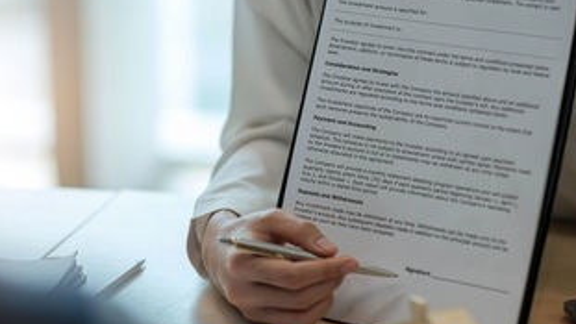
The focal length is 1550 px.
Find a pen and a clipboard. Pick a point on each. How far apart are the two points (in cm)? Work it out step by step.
Pen: pixel (295, 254), depth ≈ 109.4 cm
Clipboard: pixel (363, 124), depth ≈ 114.0 cm
Gap in the image plane ≈ 10.5 cm
Depth gap = 114.0 − 109.4 = 4.6 cm
Distance = √(gap in the image plane² + depth gap²) = √(10.5² + 4.6²) = 11.5 cm
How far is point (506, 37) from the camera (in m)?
1.10
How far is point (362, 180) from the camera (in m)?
1.14
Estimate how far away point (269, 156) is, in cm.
132.6
